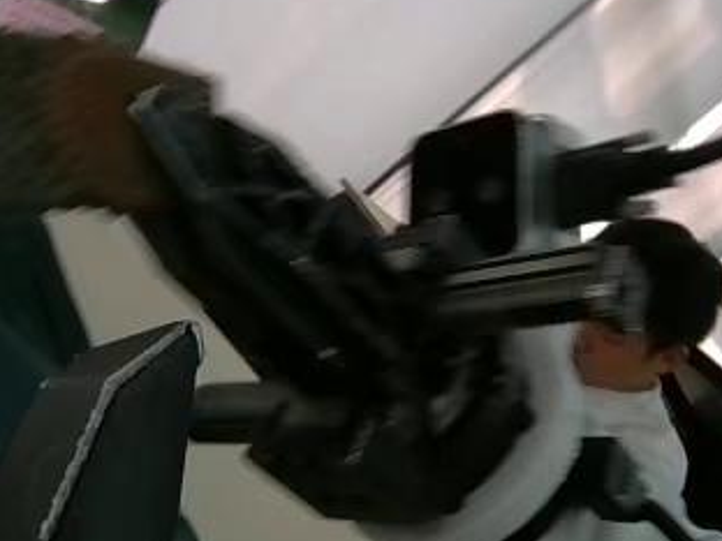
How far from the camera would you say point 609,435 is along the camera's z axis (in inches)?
9.06

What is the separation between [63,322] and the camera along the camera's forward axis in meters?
0.441

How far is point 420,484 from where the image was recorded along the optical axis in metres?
0.194

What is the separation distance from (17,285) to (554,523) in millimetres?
305

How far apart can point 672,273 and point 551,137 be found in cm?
5.0

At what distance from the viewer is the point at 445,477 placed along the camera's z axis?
0.195 m

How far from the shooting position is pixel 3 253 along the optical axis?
445 mm

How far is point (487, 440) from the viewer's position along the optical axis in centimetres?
19.4

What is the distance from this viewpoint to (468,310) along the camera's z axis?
0.172 metres

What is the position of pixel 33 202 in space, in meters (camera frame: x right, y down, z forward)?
(-0.049, -0.010, 0.138)

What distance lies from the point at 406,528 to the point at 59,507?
0.501 feet

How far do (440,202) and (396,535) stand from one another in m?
0.083

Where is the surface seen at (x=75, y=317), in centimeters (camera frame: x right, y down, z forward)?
(-13.8, 2.3, 44.8)

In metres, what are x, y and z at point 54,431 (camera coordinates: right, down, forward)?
(-0.025, 0.013, 0.074)

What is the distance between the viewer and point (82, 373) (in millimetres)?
83

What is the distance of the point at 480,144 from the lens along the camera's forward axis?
23.4cm
